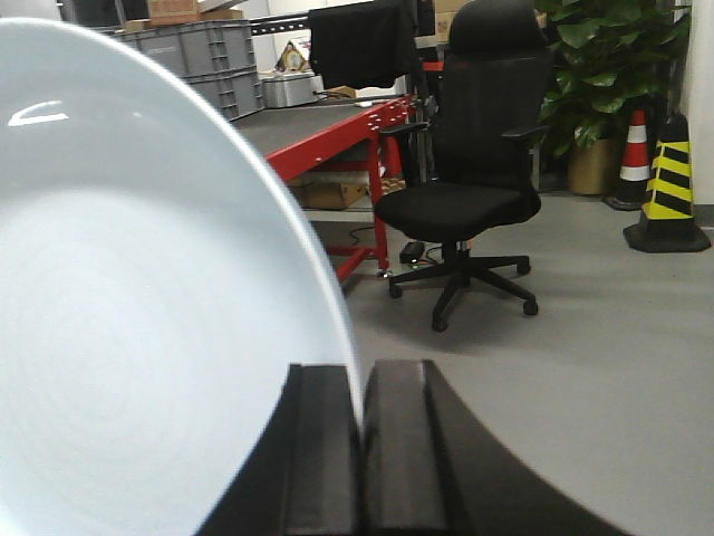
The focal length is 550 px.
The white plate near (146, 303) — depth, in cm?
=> 16 cm
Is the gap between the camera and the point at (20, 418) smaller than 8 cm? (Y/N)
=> N
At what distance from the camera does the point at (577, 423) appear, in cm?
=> 158 cm
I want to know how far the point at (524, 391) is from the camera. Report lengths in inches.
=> 68 in
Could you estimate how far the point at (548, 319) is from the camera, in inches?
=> 82 in
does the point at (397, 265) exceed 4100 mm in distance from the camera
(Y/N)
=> N
